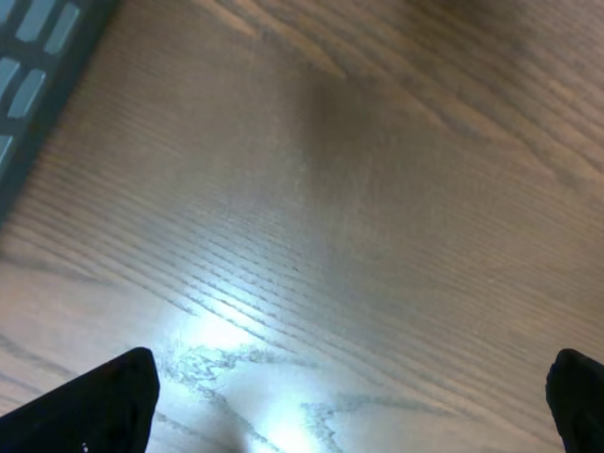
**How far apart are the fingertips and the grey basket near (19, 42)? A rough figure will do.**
20 centimetres.

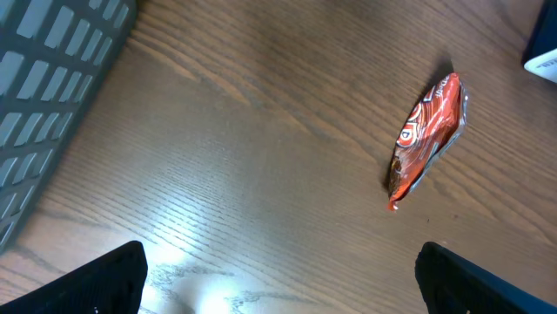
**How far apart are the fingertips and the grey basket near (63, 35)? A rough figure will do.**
20 centimetres.

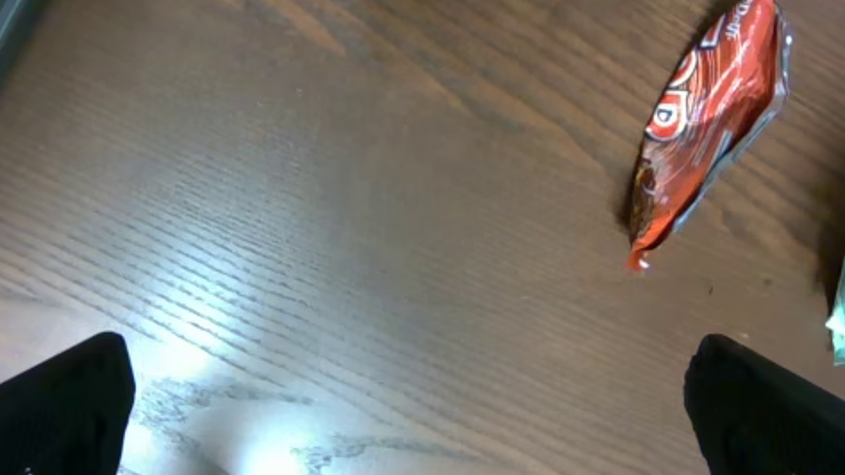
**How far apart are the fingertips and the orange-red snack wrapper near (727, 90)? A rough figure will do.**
29 centimetres.

